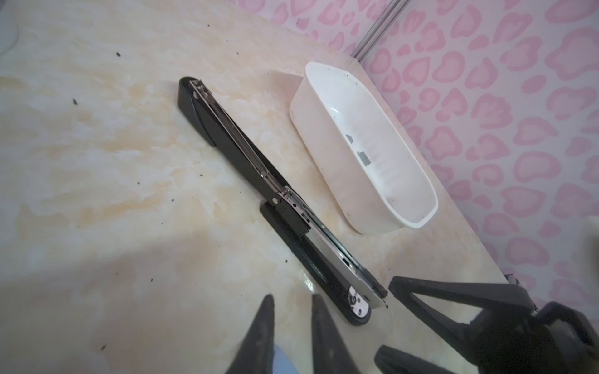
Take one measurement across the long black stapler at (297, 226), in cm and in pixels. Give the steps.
Actual span ≈ 28.2 cm
Edge pixels: (178, 92), (371, 309)
Span in the image = √((371 − 178)² + (309 − 92)²) = 290 px
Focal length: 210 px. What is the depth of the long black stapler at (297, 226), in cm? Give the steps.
Depth = focal length × actual span / span in the image = 210 × 28.2 / 290 = 20.4 cm
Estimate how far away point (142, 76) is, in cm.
21.1
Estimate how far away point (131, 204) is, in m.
0.154
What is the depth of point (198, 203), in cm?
18.0
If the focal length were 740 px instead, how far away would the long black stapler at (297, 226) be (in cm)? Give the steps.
Depth = focal length × actual span / span in the image = 740 × 28.2 / 290 = 72.0 cm
